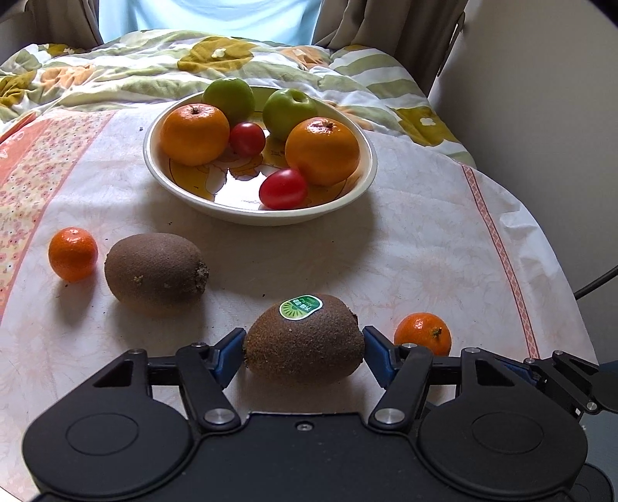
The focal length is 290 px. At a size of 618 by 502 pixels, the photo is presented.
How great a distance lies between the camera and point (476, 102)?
85.3 cm

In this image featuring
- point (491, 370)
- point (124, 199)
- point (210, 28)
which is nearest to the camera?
point (491, 370)

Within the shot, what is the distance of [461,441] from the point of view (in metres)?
0.048

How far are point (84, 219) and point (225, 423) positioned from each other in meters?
0.213

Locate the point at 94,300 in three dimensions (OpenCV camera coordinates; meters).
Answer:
(-0.139, 0.021, 0.153)

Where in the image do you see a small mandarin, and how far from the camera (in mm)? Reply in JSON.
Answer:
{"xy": [72, 253], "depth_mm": 139}

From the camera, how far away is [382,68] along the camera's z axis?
2.763 feet

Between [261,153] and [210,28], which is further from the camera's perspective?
[210,28]

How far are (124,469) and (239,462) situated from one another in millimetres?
24

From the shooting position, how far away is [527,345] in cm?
21.1

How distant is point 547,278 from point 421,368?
0.851 feet

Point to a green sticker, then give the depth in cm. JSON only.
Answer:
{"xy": [301, 307], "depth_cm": 13.2}

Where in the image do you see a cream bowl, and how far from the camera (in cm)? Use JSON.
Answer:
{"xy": [247, 216], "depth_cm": 17.0}

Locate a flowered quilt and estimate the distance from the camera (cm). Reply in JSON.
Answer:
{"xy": [154, 65], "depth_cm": 66.1}

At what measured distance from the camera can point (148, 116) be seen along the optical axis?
0.857ft

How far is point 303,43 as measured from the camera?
1.099 meters

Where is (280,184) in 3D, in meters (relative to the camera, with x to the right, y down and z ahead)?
(-0.018, -0.060, 0.200)

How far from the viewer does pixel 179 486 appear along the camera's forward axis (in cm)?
3.8

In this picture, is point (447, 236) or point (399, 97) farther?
point (399, 97)

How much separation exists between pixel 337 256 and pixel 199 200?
10.6 centimetres

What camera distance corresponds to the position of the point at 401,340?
17.0cm

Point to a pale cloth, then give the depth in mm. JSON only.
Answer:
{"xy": [425, 239], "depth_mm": 246}
